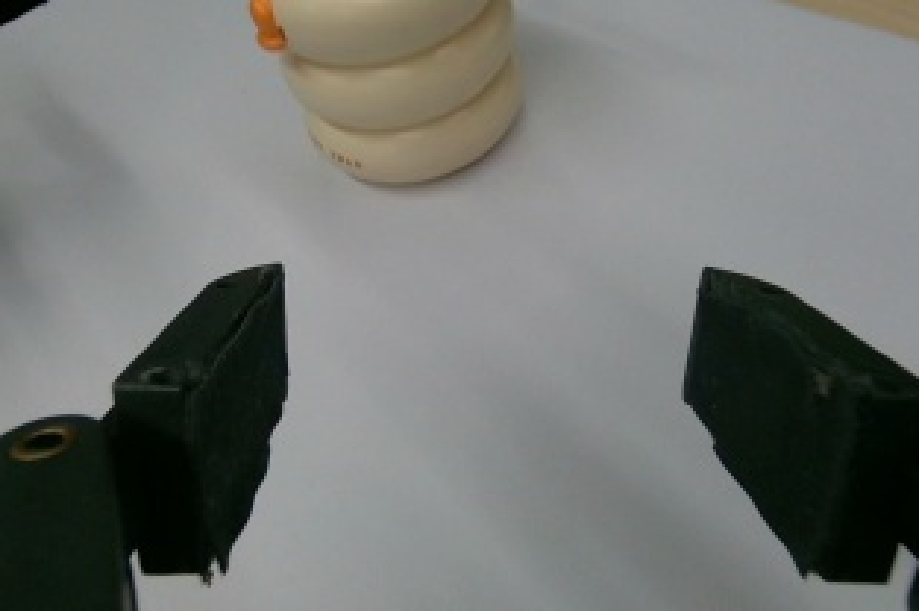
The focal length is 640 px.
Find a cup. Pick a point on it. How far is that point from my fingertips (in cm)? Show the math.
Where the fingertips would meet: at (475, 295), depth ≈ 11.2 cm
Cup: at (389, 33), depth ≈ 22.3 cm
Ahead = object depth - fingertip depth = 22.3 - 11.2 = 11.1 cm
Right of the fingertips ≈ -2.1 cm
Down from the fingertips ≈ -8.5 cm
Total distance = sqrt(ahead^2 + right^2 + down^2) = sqrt(11.1^2 + (-2.1)^2 + (-8.5)^2) = 14.1 cm
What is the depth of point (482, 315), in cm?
24.3
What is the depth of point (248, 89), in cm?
36.7
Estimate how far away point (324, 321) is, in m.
0.257
